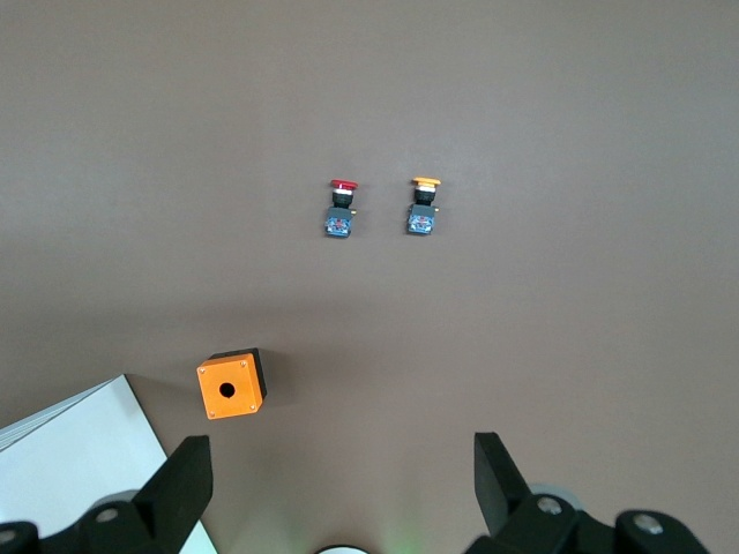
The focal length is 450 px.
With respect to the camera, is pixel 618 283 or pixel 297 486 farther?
pixel 297 486

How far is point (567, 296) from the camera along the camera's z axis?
0.667 m

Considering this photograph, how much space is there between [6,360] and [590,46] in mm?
975

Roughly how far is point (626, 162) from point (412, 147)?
1.017 feet

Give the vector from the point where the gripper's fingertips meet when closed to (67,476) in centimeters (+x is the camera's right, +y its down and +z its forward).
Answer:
(-33.0, 16.1, 33.2)

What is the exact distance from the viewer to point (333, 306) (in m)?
0.668

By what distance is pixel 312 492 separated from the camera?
708mm

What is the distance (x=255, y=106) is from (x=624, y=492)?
0.820 meters

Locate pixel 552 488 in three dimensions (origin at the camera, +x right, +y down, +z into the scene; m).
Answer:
(0.288, 0.335, 0.708)

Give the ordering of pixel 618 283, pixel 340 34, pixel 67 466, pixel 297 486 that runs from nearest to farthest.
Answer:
pixel 67 466 < pixel 340 34 < pixel 618 283 < pixel 297 486

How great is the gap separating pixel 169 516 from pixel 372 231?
21.80 inches

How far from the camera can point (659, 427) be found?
69.4 cm

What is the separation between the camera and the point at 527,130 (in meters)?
0.635

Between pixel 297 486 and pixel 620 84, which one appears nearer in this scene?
pixel 620 84

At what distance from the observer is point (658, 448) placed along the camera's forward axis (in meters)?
0.699

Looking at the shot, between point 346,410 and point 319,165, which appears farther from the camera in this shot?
point 346,410

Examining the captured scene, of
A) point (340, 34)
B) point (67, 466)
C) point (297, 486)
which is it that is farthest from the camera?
point (297, 486)

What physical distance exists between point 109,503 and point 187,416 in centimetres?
64.1

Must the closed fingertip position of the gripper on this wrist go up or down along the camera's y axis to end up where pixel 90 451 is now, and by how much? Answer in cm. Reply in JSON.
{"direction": "down", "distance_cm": 15.3}

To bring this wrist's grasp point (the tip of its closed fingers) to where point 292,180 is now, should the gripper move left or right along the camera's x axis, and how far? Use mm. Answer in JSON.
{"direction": "left", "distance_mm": 104}

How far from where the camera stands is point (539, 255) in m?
0.659

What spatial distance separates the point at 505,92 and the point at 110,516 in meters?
0.662

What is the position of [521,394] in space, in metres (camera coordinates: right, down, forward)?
(0.230, 0.178, 0.687)

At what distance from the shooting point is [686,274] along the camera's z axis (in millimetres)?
662

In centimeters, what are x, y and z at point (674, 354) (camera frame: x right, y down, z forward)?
(46.4, 11.7, 67.9)

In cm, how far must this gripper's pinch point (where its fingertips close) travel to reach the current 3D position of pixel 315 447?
57.7

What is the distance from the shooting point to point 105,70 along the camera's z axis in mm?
623
